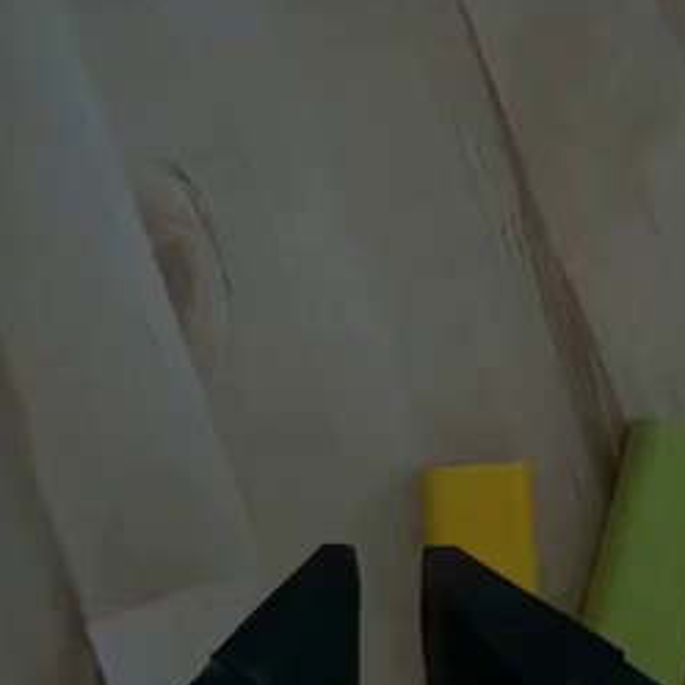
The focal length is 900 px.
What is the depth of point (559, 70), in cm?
21.9
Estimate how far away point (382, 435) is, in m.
0.219
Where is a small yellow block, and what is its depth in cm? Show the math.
Location: (476, 493)
Endpoints: (423, 533), (531, 527)
Span in pixels = √((531 − 423)² + (533 − 527)²) = 108 px
True span ≈ 2.4 cm
Distance from the camera = focal length × true span / span in pixels = 900 × 2.4 / 108 = 20.0 cm
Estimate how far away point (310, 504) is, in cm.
21.9
